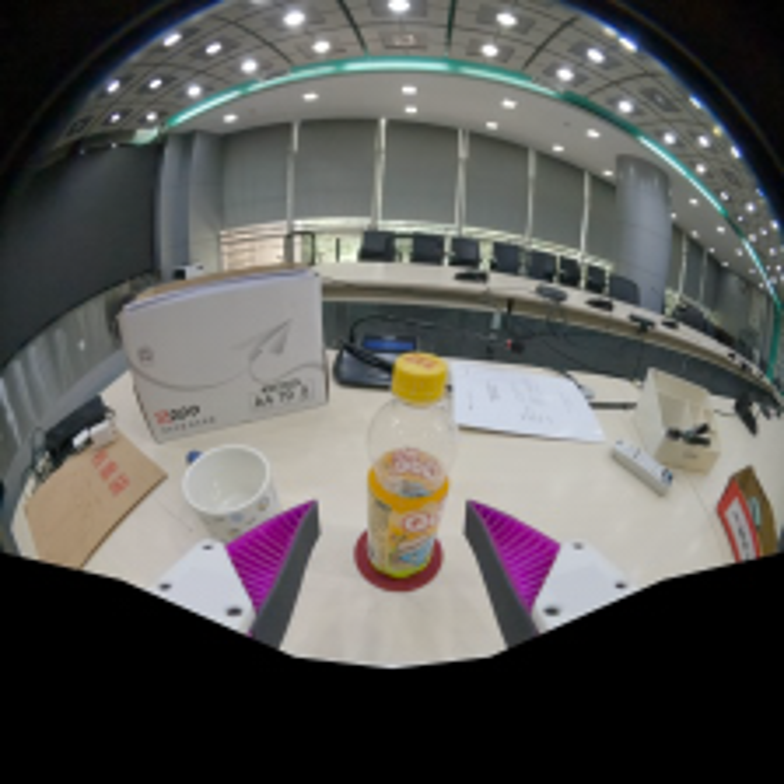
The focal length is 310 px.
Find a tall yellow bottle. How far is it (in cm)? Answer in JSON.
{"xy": [411, 439], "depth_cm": 17.4}
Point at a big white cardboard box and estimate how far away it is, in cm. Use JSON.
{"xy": [211, 351], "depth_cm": 37.2}
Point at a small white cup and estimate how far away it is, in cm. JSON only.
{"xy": [232, 488], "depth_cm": 31.4}
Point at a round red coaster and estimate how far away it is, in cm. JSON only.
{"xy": [386, 582], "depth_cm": 25.3}
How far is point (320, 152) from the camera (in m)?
3.680
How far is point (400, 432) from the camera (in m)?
0.175
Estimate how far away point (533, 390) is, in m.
0.578
